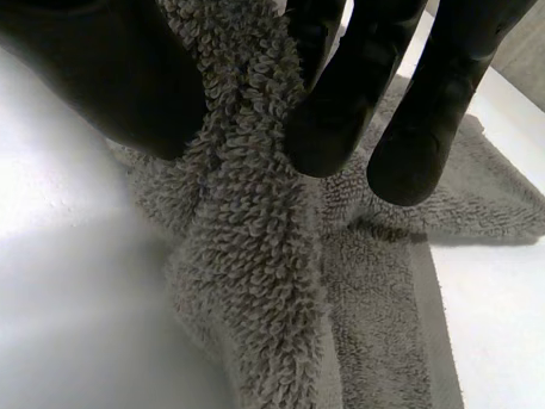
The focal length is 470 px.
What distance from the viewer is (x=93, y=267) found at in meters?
0.151

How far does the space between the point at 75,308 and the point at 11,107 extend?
0.089 meters

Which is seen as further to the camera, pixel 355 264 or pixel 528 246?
pixel 528 246

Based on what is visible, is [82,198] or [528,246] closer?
[82,198]

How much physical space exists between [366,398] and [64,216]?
120 mm

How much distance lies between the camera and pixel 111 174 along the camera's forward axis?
0.580ft

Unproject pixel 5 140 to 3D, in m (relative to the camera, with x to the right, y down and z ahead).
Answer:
(-0.098, -0.024, 0.168)

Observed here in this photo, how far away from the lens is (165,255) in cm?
16.4

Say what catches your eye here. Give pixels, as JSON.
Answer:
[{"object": "towel", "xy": [246, 194]}]

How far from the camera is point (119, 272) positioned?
154 mm

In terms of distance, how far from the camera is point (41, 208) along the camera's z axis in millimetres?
157

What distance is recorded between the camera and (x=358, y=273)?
0.199 metres

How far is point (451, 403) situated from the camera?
17.6 cm

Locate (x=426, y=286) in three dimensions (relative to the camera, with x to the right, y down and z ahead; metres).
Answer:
(0.068, 0.037, 0.212)

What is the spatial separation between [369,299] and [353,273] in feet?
0.041

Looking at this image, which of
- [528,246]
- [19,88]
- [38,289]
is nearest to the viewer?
[38,289]

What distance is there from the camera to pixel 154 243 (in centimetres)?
16.6
